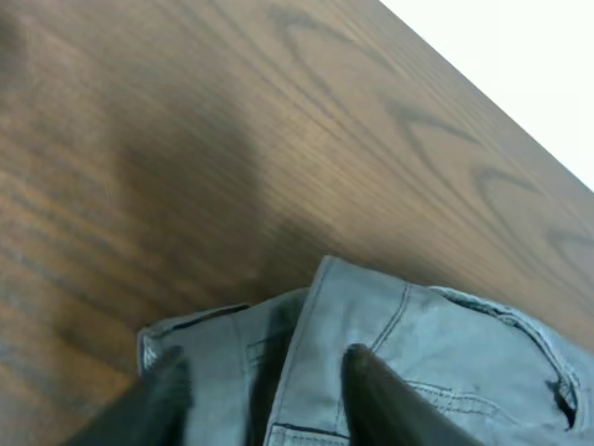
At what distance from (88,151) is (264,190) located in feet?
0.293

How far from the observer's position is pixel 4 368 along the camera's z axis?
13.4 cm

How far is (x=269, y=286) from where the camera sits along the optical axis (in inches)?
8.05

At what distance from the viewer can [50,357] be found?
143 millimetres

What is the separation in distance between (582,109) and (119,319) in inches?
16.11

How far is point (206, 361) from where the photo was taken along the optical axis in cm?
16.9

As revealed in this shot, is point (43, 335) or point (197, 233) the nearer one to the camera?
point (43, 335)

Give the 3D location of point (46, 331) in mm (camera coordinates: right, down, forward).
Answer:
(-95, 41, 144)

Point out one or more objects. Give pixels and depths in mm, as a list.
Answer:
- shorts [449, 358]: 233 mm

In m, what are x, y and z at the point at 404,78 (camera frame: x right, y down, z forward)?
(0.084, -0.114, 0.324)

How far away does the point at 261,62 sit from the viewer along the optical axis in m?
0.243

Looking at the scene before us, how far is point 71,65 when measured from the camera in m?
0.177

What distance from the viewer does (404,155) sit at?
11.67 inches

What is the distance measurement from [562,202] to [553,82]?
0.416ft

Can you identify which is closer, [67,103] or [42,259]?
[42,259]

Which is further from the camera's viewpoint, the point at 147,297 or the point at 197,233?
the point at 197,233

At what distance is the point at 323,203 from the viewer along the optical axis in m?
0.240

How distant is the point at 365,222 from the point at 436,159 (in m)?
0.101
